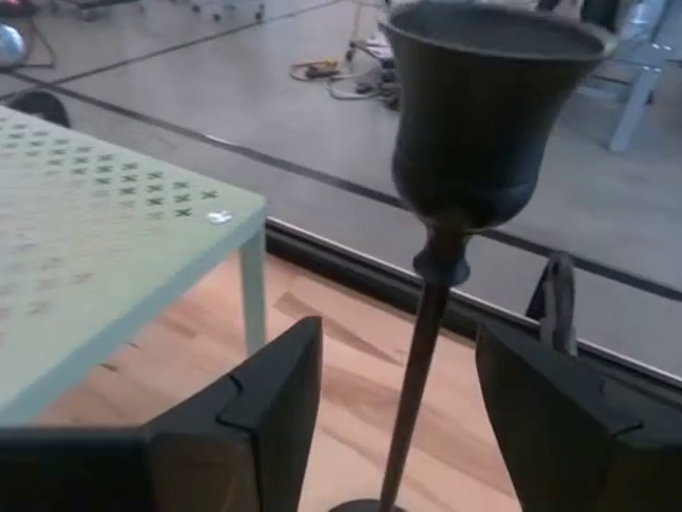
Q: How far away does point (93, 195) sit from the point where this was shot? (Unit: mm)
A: 203 mm
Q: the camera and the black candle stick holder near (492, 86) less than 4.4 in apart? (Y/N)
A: Y
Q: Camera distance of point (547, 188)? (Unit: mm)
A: 2262 mm
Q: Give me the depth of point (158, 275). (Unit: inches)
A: 6.5 in
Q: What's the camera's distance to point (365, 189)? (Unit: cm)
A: 206.9 cm
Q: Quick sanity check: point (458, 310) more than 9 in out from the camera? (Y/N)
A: Y
